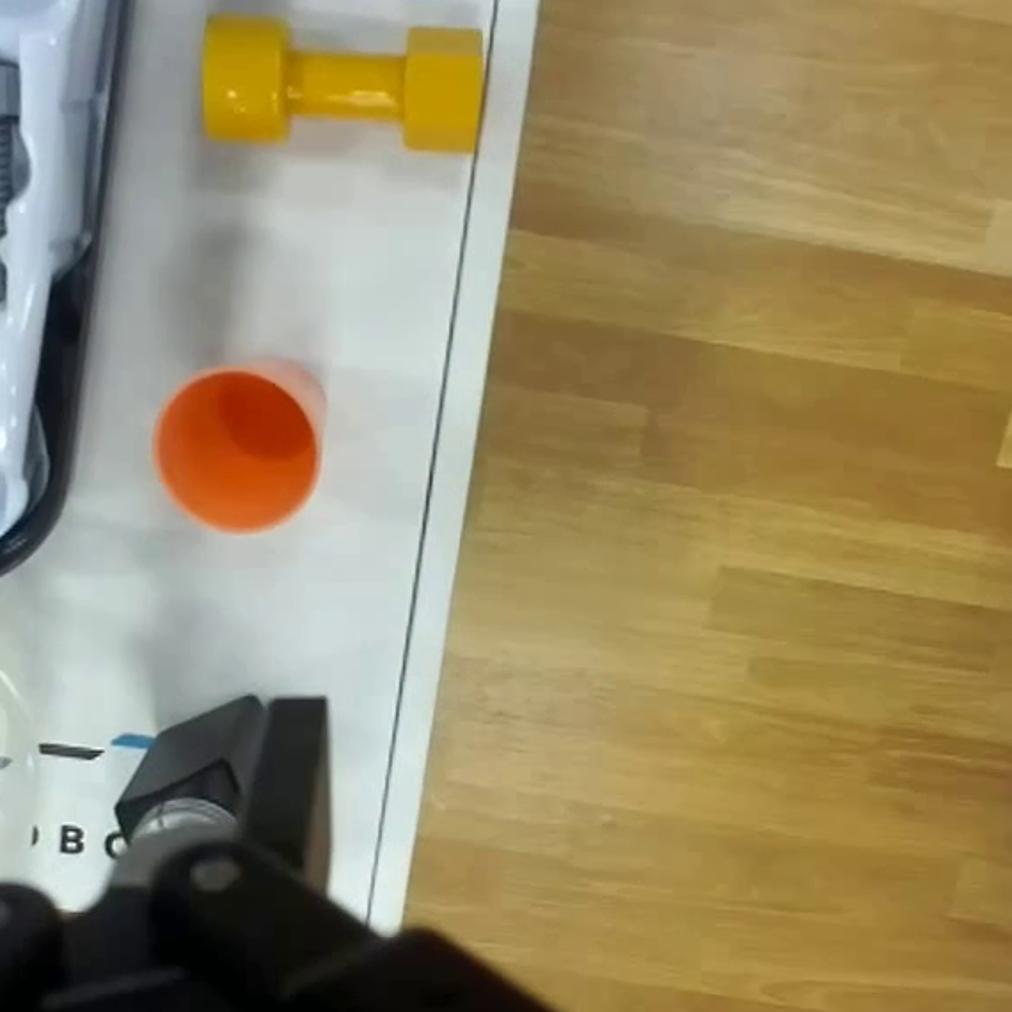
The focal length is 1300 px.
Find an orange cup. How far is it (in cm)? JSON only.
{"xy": [237, 434], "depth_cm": 34.8}
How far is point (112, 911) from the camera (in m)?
0.117
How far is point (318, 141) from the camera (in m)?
0.341
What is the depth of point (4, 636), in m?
0.381
